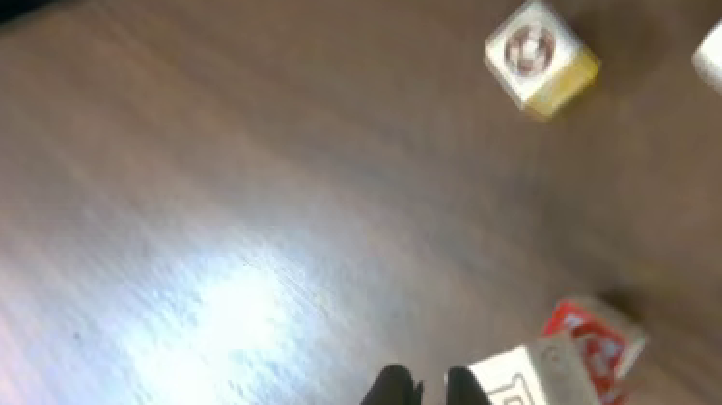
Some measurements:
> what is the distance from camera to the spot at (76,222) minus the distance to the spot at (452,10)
172 millimeters
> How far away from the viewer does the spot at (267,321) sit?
357 millimeters
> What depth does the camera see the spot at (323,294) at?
335 millimeters
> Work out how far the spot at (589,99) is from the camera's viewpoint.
257 millimeters
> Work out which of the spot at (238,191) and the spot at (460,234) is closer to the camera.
the spot at (460,234)
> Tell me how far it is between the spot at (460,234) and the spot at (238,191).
148 millimeters
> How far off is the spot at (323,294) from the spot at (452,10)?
159 millimeters
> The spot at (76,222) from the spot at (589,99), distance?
373 millimeters
